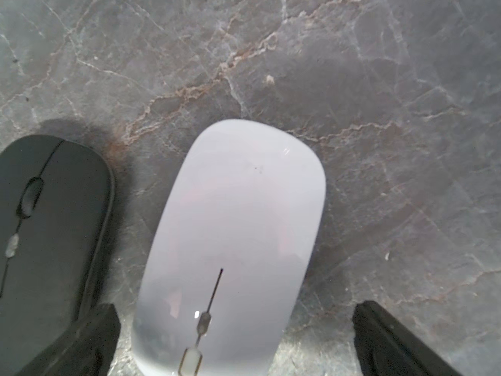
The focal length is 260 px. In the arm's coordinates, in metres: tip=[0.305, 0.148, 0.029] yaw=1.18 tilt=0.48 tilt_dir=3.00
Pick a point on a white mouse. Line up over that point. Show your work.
White mouse: pixel (239, 223)
Spot straight below the gripper: (237, 325)
Offset right in the picture ≈ 0.000 m
Offset up in the picture ≈ 0.036 m
Picture right, in the arm's axes = (cos(yaw), sin(yaw)) = (cos(1.18), sin(1.18)) = (0.381, 0.925)
Picture up, in the arm's axes = (-sin(yaw), cos(yaw)) = (-0.925, 0.381)
Move = offset right * picture right + offset up * picture up = 0.000 * (0.381, 0.925) + 0.036 * (-0.925, 0.381) = (-0.033, 0.014) m
Target = tip + move = (0.305, 0.148) + (-0.033, 0.014) = (0.272, 0.162) m
Distance to move = sqrt((-0.033)^2 + 0.014^2) = 0.036 m
Lined up already (within 0.02 m)? 0.036 >= 0.02, so no
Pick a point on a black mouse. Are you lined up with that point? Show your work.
Black mouse: pixel (36, 228)
Spot straight below the gripper: (237, 325)
Offset right in the picture ≈ -0.080 m
Offset up in the picture ≈ 0.032 m
Picture right, in the arm's axes = (cos(yaw), sin(yaw)) = (cos(1.18), sin(1.18)) = (0.381, 0.925)
Picture up, in the arm's axes = (-sin(yaw), cos(yaw)) = (-0.925, 0.381)
Move = offset right * picture right + offset up * picture up = -0.080 * (0.381, 0.925) + 0.032 * (-0.925, 0.381) = (-0.060, -0.062) m
Target = tip + move = (0.305, 0.148) + (-0.060, -0.062) = (0.245, 0.086) m
Distance to move = sqrt((-0.060)^2 + (-0.062)^2) = 0.086 m
Lined up (within 0.02 m)? 0.086 >= 0.02, so no
